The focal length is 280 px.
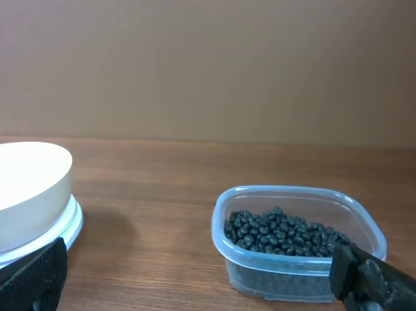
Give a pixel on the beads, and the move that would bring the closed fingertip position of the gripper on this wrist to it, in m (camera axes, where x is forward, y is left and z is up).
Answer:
[284, 233], offset (0.193, -0.080, -0.045)

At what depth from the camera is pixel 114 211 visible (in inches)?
16.07

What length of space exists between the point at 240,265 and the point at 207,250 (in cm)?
10.7

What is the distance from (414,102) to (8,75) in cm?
84.7

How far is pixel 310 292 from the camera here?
0.868ft

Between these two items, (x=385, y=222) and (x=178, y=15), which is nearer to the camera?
(x=385, y=222)

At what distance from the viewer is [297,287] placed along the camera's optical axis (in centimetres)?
26.1

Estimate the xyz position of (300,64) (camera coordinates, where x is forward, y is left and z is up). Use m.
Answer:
(0.546, -0.179, 0.177)

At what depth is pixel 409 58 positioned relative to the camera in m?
0.53

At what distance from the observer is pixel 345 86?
55.8 cm

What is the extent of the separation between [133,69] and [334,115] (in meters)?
0.42

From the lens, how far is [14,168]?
36.8 cm

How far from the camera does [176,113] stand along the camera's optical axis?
60.8 centimetres

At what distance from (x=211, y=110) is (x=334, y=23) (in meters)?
0.28

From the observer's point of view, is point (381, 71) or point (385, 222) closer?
point (385, 222)

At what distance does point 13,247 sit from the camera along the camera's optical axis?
0.917ft

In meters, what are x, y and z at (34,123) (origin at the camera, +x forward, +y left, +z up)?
(0.642, 0.402, 0.076)
